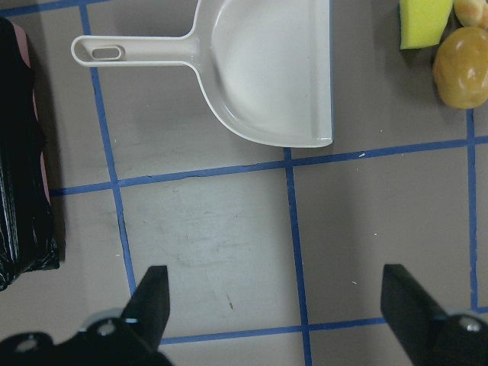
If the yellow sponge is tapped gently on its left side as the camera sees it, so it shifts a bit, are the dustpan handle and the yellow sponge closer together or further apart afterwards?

Further apart

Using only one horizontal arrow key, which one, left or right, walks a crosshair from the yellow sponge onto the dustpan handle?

Left

